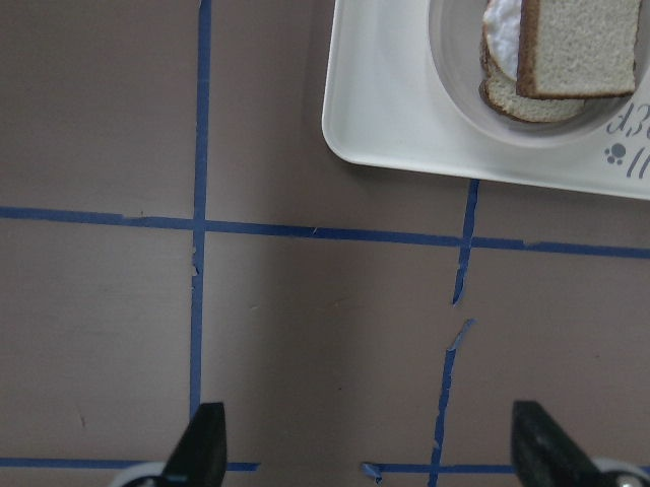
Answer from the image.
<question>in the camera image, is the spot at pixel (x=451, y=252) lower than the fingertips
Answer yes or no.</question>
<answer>No.</answer>
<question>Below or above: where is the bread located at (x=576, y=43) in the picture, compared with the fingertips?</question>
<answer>Above.</answer>
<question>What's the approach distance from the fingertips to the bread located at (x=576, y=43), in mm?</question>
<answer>215 mm.</answer>
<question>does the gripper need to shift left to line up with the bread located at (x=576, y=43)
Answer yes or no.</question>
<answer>No.</answer>
